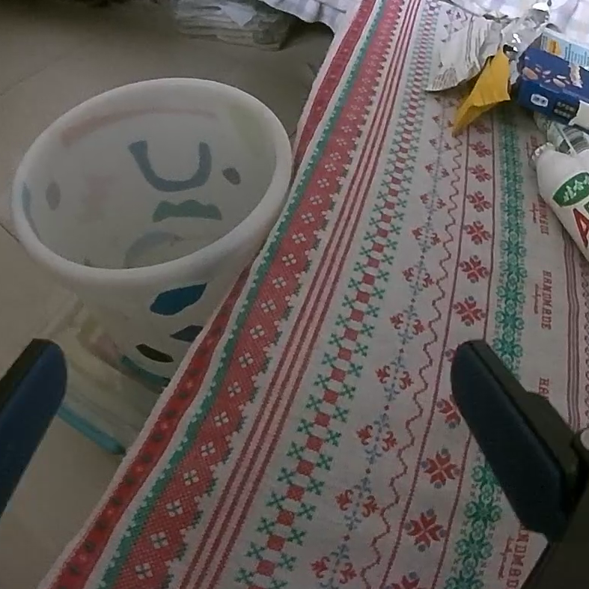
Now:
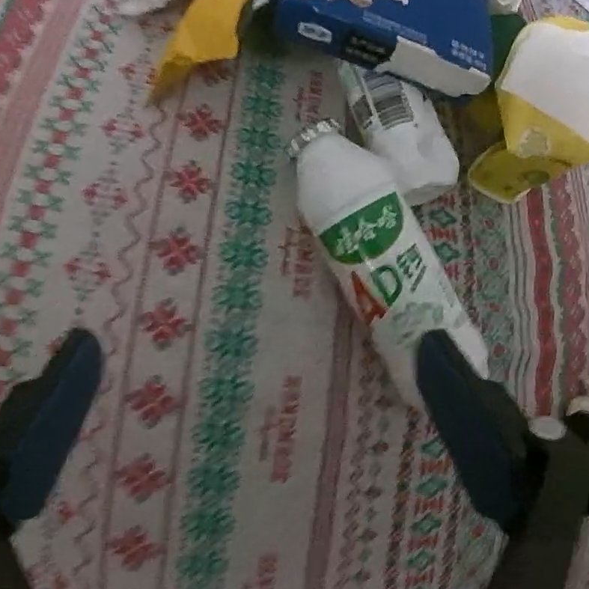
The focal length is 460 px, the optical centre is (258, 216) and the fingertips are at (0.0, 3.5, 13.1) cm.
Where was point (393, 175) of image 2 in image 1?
[584, 173]
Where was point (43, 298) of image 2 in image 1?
[407, 208]
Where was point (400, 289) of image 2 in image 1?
out of view
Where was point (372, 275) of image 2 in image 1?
[584, 206]
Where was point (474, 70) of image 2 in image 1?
out of view
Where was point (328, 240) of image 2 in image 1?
[558, 197]
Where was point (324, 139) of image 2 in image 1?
[550, 151]
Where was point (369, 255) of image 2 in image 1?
[581, 198]
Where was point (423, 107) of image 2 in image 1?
out of view
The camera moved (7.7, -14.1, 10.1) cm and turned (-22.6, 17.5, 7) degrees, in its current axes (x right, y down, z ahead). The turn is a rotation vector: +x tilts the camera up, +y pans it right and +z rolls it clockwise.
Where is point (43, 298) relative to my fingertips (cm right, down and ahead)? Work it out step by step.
Same point in image 1: (407, 208)
Lens distortion: large, but it mostly cancels out here
Without the rotation = (407, 208) rotated by (22.6, -17.5, -7) degrees = (253, 9)
Parallax in y = 9 - 298 = -289 px
Pixels from centre = 9 - 216 = -207 px
Depth = (focal length * move down - pixels from centre * move ahead) / parallax = (460 * (-14.1) - (-207) * 10.1) / (-289) = (-6486 - (-2090.7)) / (-289) = -4395.3 / (-289) = 15.2 cm
Right of the camera: about -7.8 cm
Down from the camera: about 3.0 cm
Offset = (right, down, depth) - fingertips = (-7.8, 3.0, 15.2) - (0.0, 3.5, 13.1) = (-7.8, -0.5, 2.1) cm
Would the fingertips close on that exact spot? no
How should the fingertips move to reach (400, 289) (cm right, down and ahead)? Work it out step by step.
Same point in image 1: out of view, so can't triangulate
Depth: about 14.8 cm
Right of the camera: about 4.8 cm
Down from the camera: about 2.5 cm
Offset = (right, down, depth) - fingertips = (4.8, 2.5, 14.8) - (0.0, 3.5, 13.1) = (4.8, -1.0, 1.7) cm
Would the fingertips close on that exact spot? no
